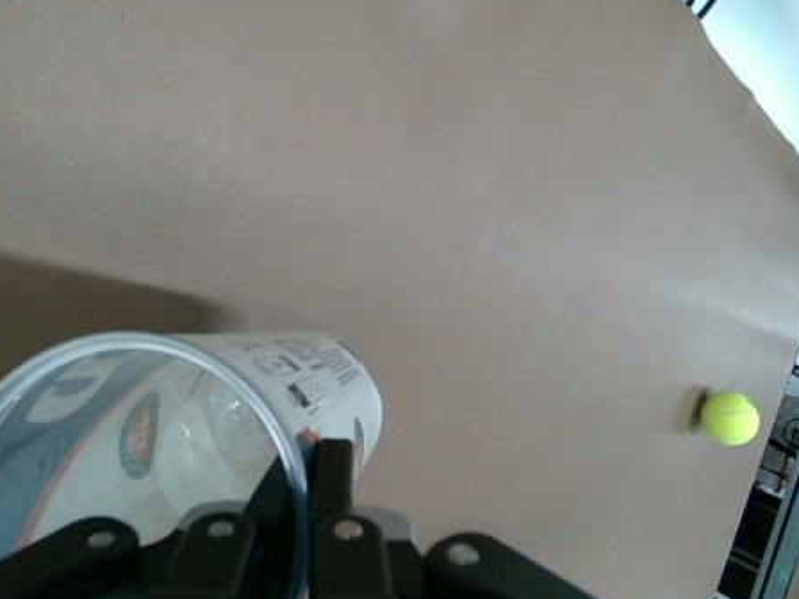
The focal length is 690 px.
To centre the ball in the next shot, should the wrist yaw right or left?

Right

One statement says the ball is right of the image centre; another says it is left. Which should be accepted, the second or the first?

The first

